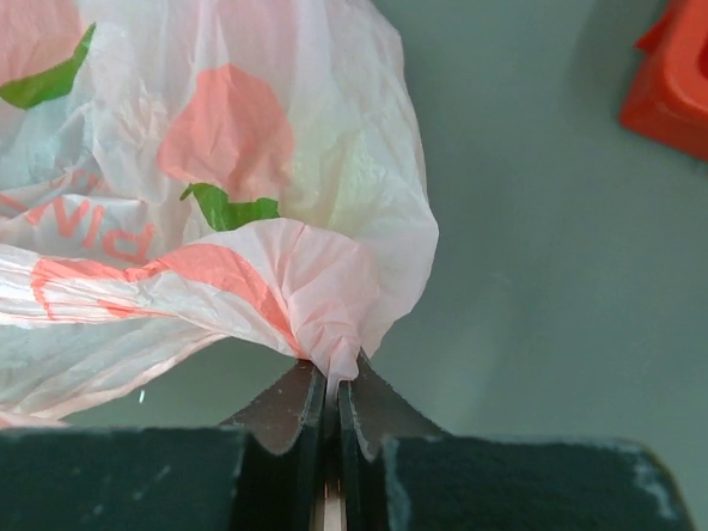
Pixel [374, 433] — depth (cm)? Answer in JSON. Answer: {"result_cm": 7.3}
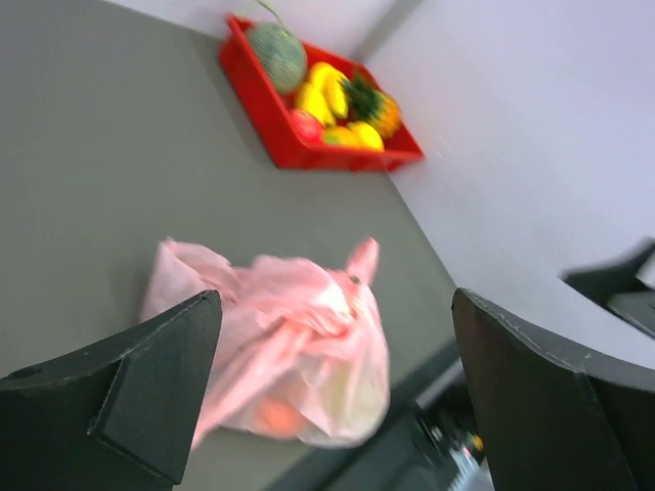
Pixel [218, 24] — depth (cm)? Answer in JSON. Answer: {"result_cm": 73.9}
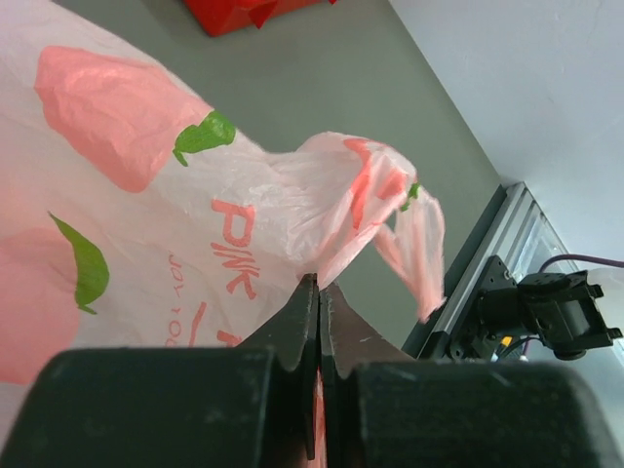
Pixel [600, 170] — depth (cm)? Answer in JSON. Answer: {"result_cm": 62.0}
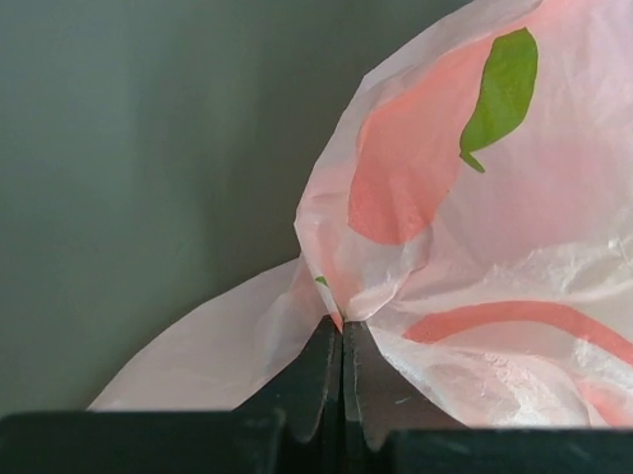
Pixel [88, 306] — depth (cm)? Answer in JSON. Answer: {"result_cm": 18.1}
